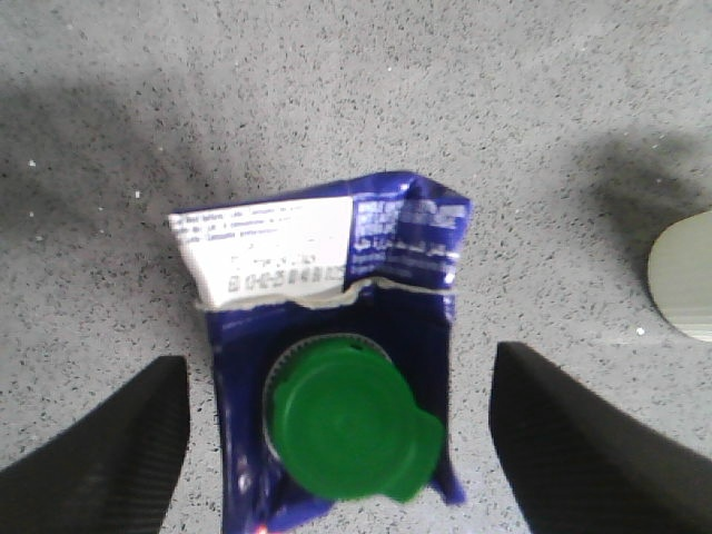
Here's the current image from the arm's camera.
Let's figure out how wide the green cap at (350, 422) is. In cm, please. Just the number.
4.0

